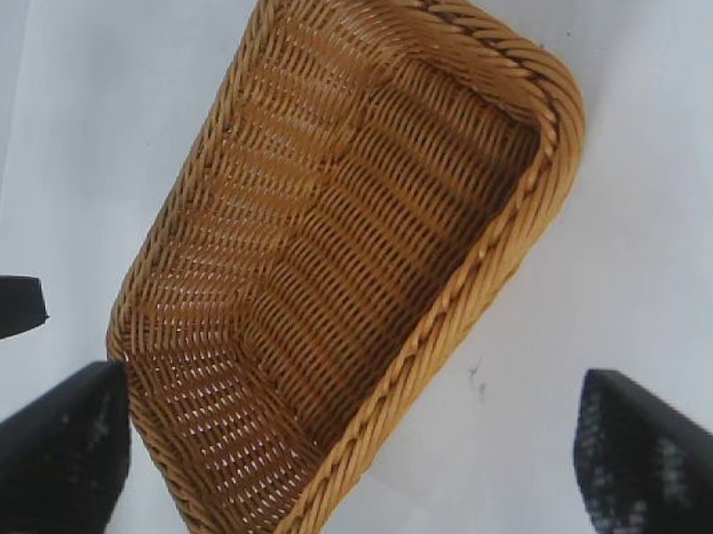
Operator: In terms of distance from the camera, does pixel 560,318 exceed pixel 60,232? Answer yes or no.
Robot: no
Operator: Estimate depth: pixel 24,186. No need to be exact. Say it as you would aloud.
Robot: sixty-three centimetres
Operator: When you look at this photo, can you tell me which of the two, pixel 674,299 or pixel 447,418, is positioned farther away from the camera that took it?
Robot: pixel 447,418
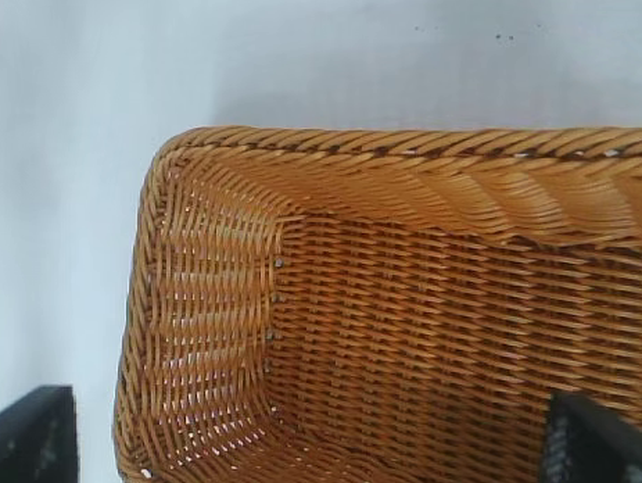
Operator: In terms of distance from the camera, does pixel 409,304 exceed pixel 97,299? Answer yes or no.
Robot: no
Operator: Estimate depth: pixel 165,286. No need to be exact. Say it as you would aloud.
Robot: thirty-seven centimetres
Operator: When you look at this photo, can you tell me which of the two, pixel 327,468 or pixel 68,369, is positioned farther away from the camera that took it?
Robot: pixel 68,369
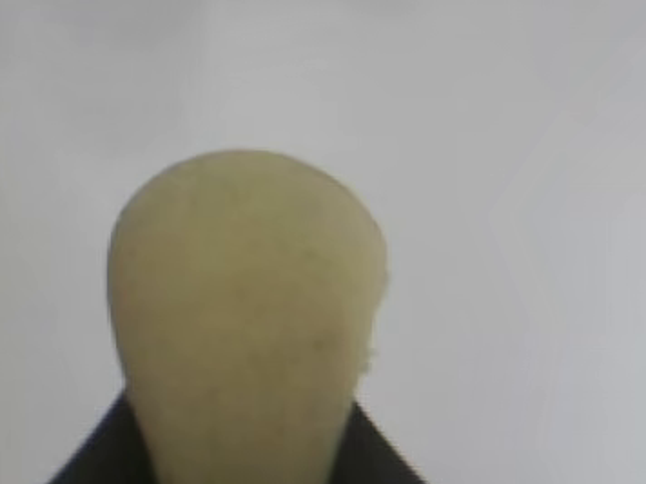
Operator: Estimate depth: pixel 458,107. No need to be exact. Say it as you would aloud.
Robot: twenty-two centimetres
